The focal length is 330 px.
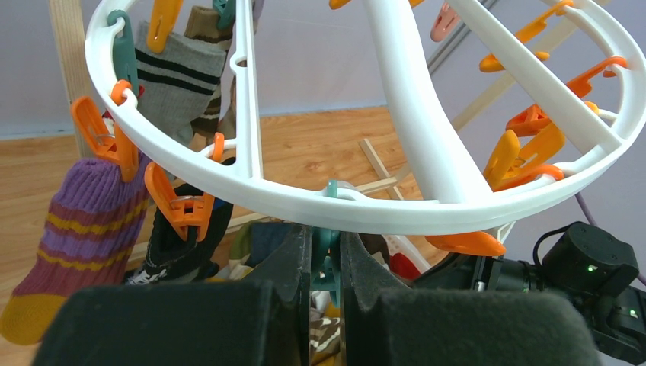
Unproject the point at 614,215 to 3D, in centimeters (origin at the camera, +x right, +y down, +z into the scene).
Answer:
(59.7, 6.0, 67.9)

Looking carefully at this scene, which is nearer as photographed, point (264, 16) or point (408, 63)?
point (408, 63)

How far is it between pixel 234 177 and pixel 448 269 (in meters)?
0.369

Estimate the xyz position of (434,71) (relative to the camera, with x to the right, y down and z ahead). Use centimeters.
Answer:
(30.3, -33.0, 93.9)

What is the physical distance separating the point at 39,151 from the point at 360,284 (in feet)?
2.051

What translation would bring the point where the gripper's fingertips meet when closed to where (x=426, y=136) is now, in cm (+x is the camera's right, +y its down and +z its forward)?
(4.0, -3.8, -1.7)

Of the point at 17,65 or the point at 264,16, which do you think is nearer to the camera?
the point at 17,65

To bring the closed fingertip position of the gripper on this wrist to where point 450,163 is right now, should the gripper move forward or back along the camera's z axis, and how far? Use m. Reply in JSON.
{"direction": "back", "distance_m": 0.024}

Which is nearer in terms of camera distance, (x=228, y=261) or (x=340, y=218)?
(x=340, y=218)

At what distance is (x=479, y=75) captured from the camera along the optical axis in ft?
2.764

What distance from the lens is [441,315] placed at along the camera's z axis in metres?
0.033

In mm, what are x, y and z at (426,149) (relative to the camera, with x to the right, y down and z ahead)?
(39, -15, 131)

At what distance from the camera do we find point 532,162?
183 mm

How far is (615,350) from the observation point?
35.7cm

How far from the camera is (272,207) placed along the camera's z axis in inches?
4.36

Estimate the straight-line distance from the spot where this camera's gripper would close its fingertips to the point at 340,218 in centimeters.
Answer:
4.0

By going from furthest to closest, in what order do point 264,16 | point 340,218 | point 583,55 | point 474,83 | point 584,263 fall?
1. point 474,83
2. point 583,55
3. point 264,16
4. point 584,263
5. point 340,218

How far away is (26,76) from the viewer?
1.486 ft

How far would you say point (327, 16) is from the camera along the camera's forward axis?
2.017ft

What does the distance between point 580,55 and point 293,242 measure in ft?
2.710

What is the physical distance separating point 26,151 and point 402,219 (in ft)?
2.031

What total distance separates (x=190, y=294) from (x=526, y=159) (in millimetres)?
199

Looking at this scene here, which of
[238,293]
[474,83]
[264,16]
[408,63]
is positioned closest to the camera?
[238,293]

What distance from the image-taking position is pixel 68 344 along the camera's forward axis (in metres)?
0.031

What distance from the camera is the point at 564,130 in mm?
161

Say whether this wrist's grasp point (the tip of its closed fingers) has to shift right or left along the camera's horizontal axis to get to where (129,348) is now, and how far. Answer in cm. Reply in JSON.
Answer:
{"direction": "left", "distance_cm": 1.8}

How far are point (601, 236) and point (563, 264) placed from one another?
0.053 metres
